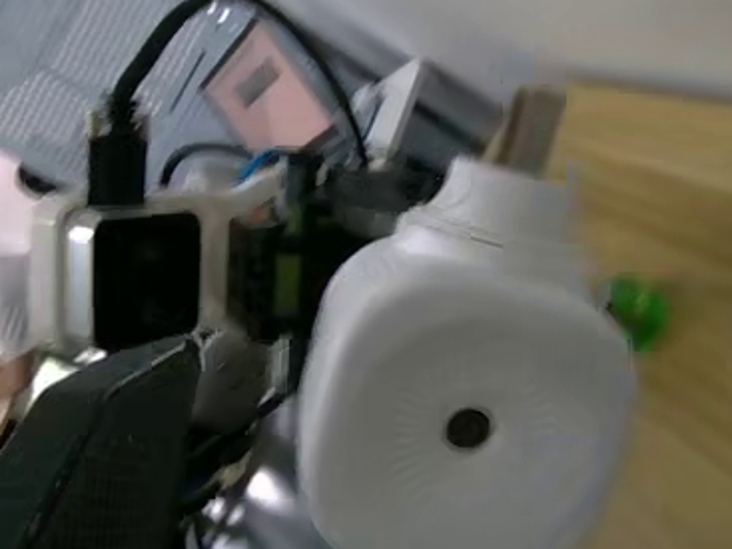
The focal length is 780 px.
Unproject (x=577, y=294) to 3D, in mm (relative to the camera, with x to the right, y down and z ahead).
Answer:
(34, 4, 124)

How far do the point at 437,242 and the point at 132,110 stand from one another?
0.139 meters

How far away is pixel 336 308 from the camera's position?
0.434 ft

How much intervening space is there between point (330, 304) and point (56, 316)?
121 mm

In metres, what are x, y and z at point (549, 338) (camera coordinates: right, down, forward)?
(0.029, 0.010, 0.122)

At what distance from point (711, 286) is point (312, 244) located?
0.322 m

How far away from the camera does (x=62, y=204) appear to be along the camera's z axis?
0.230 metres

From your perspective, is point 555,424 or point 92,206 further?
point 92,206

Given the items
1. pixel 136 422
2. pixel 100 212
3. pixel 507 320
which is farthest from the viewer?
pixel 100 212

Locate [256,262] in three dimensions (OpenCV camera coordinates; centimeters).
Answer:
(-3.3, -0.3, 23.8)

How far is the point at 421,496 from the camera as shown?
0.130 metres

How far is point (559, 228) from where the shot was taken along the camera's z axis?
13.4 cm

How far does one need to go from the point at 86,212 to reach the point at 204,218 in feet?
0.114

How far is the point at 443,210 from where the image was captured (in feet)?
0.451

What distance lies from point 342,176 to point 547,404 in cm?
13.4

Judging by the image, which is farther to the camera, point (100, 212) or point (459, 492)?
point (100, 212)

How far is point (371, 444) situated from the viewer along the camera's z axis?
0.126 meters

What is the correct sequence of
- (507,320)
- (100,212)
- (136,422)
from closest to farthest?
1. (136,422)
2. (507,320)
3. (100,212)

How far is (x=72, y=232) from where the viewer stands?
0.723 ft

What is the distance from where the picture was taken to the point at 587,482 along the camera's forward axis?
12.8 cm

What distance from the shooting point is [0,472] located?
0.067 m

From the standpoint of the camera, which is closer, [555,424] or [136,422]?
[136,422]
